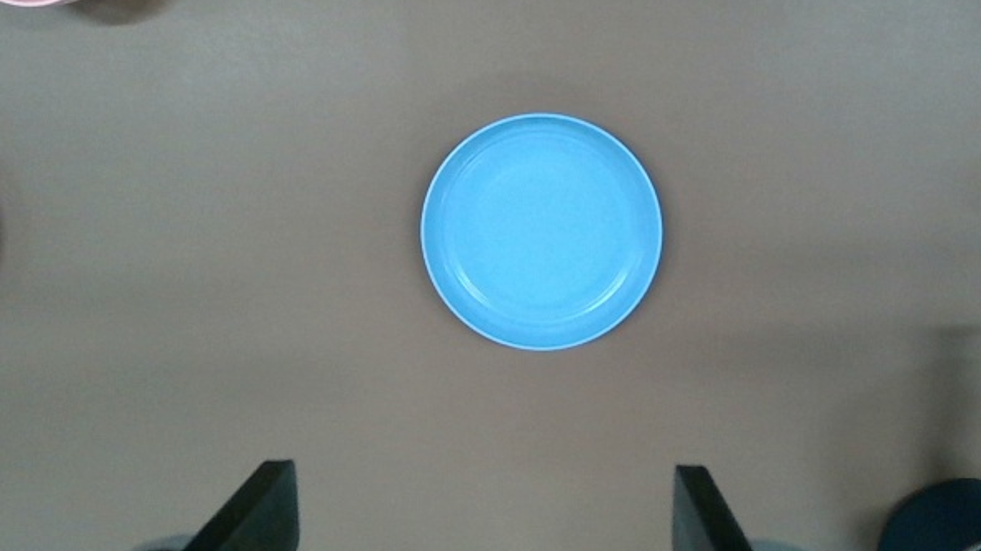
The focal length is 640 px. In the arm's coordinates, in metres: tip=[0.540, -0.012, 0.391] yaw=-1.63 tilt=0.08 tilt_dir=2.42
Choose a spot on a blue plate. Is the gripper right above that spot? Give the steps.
Blue plate: pixel (541, 229)
Where the gripper would land: (537, 238)
Offset right in the picture ≈ 0.005 m
Offset up in the picture ≈ 0.007 m
Picture right, in the arm's axes = (cos(yaw), sin(yaw)) = (cos(-1.63), sin(-1.63)) = (-0.059, -0.998)
Picture up, in the arm's axes = (-sin(yaw), cos(yaw)) = (0.998, -0.059)
Move = offset right × picture right + offset up × picture up = 0.005 × (-0.059, -0.998) + 0.007 × (0.998, -0.059) = (0.007, -0.005) m
Goal = tip + move = (0.540, -0.012) + (0.007, -0.005) = (0.547, -0.017) m
Length of the move = √(0.007² + (-0.005)²) = 0.009 m
Lined up (within 0.02 m)? 0.009 < 0.02, so yes
